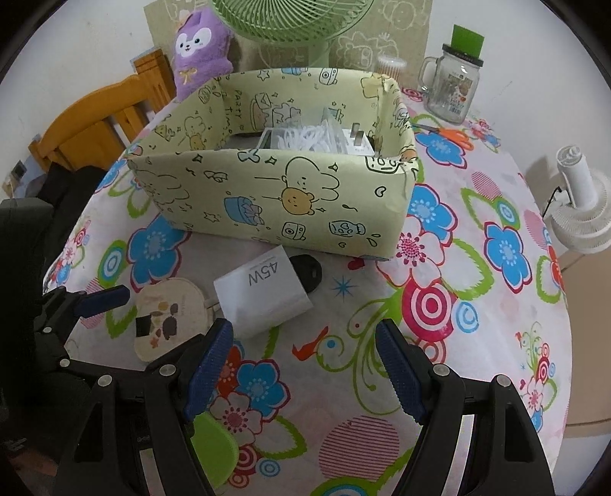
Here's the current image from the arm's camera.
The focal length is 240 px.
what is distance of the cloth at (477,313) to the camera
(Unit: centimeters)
16.0cm

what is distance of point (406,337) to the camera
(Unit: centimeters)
15.8cm

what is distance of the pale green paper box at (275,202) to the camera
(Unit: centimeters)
13.9cm

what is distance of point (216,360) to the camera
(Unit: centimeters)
9.2cm

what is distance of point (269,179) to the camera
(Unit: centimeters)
12.1cm

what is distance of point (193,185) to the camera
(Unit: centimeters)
13.8cm

